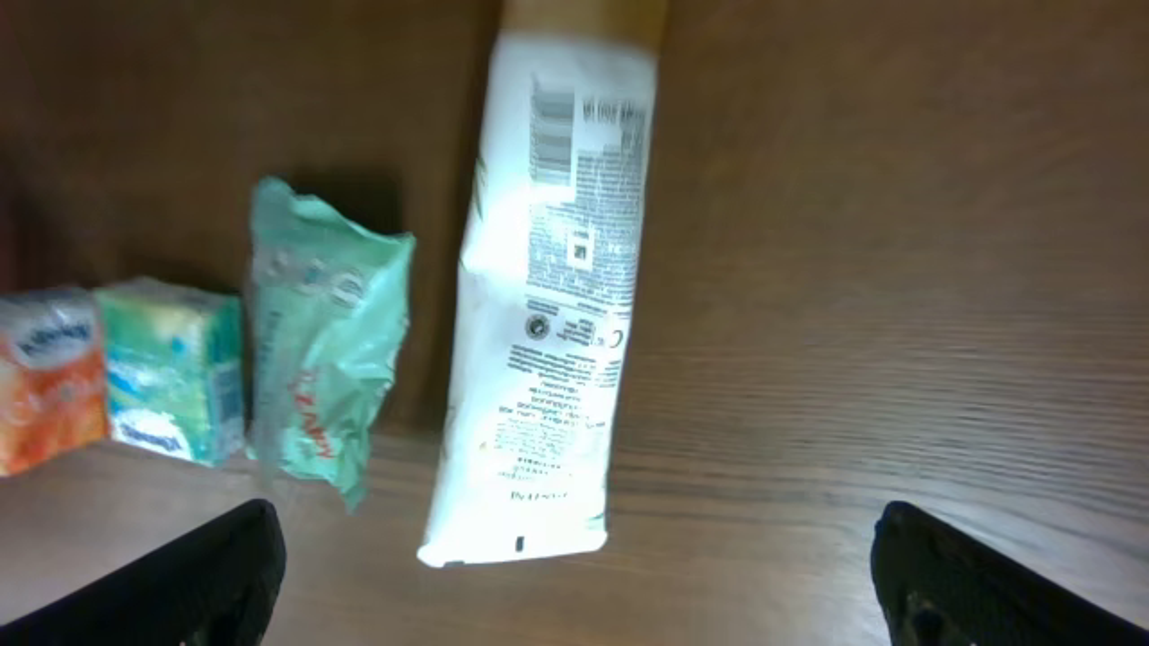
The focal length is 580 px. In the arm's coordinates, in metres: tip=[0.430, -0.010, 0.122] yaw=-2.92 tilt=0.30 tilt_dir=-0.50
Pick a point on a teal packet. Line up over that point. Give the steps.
Teal packet: at (329, 268)
Spot straight below the gripper: (651, 337)
Error right in the image ≈ -0.111 m
Error up in the image ≈ 0.026 m
Image right, in the arm's axes = (cos(yaw), sin(yaw)) = (cos(-2.92), sin(-2.92)) = (-0.976, -0.220)
Image up, in the arm's axes = (-sin(yaw), cos(yaw)) = (0.220, -0.976)
Move = error right × image right + error up × image up = -0.111 × (-0.976, -0.220) + 0.026 × (0.220, -0.976) = (0.114, -0.001) m
New position = tip + move = (0.430, -0.010) + (0.114, -0.001) = (0.544, -0.011) m
Length of the move = √(0.114² + (-0.001)²) = 0.114 m
Lined up already (within 0.02 m)? 0.114 ≥ 0.02, so no
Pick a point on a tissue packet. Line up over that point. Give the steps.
Tissue packet: at (169, 322)
Spot straight below the gripper: (651, 337)
Error right in the image ≈ -0.194 m
Error up in the image ≈ 0.001 m
Image right, in the arm's axes = (cos(yaw), sin(yaw)) = (cos(-2.92), sin(-2.92)) = (-0.976, -0.220)
Image up, in the arm's axes = (-sin(yaw), cos(yaw)) = (0.220, -0.976)
Move = error right × image right + error up × image up = -0.194 × (-0.976, -0.220) + 0.001 × (0.220, -0.976) = (0.190, 0.042) m
New position = tip + move = (0.430, -0.010) + (0.190, 0.042) = (0.620, 0.032) m
Length of the move = √(0.190² + 0.042²) = 0.195 m
Lined up already (within 0.02 m)? 0.195 ≥ 0.02, so no
